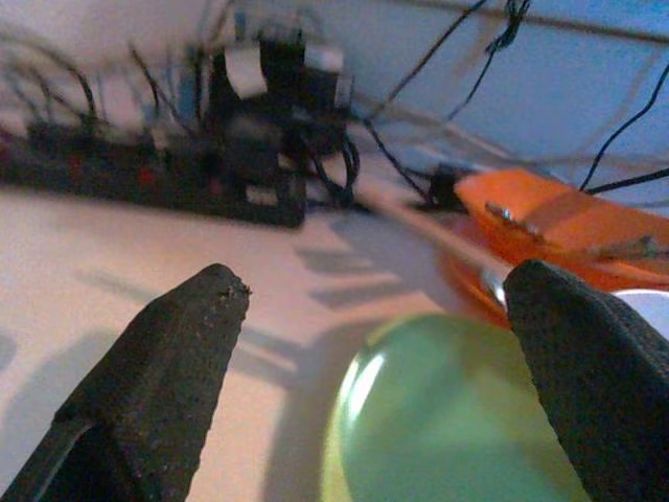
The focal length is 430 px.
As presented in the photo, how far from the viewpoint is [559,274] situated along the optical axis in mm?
87

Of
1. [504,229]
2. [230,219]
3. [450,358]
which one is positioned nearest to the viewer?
[450,358]

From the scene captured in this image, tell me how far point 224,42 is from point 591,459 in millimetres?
573

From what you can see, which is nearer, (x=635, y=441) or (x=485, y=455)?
(x=635, y=441)

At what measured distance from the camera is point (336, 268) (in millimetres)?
315

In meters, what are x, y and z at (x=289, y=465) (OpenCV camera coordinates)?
(-0.019, 0.086, 0.170)

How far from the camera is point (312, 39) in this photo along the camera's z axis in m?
0.560

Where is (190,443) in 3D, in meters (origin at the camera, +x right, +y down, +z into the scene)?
(-0.025, 0.033, 0.071)

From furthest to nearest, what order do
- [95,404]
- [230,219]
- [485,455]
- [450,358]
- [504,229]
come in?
1. [230,219]
2. [504,229]
3. [450,358]
4. [485,455]
5. [95,404]

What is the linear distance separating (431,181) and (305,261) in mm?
247

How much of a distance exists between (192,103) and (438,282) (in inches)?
16.41

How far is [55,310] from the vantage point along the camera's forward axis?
0.754ft

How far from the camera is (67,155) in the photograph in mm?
329

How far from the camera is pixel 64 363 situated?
0.200 m

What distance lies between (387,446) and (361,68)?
0.486 meters

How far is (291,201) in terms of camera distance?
0.350 m

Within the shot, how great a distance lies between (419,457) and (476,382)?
0.056 m

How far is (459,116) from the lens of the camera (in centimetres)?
50.3

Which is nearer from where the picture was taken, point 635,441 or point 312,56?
point 635,441

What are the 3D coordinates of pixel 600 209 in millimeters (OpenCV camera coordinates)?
(239, -38, 380)

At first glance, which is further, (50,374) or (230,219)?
(230,219)

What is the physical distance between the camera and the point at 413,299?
0.294m
